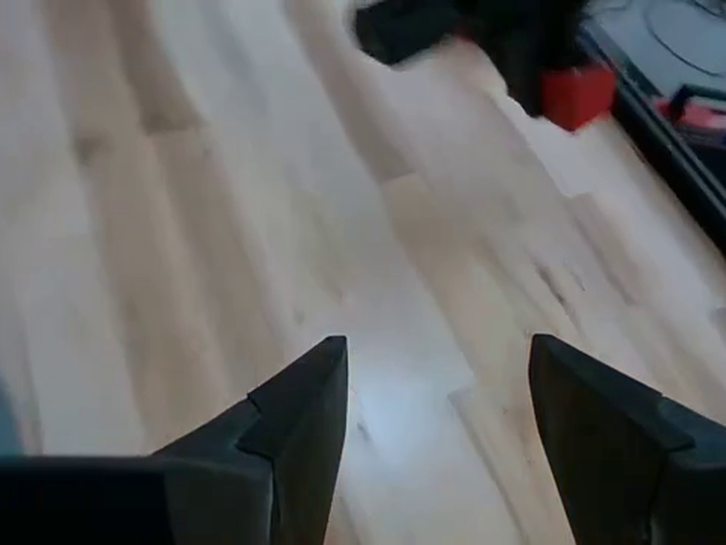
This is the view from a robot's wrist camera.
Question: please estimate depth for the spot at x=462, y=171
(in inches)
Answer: ~14.0 in

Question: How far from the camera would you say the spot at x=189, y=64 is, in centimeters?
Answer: ~37.2 cm

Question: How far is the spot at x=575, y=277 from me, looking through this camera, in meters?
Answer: ~0.326 m

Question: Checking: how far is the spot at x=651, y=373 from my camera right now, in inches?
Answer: ~11.8 in

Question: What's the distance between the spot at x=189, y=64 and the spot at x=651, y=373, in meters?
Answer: ~0.388 m

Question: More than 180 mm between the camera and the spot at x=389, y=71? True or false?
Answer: True

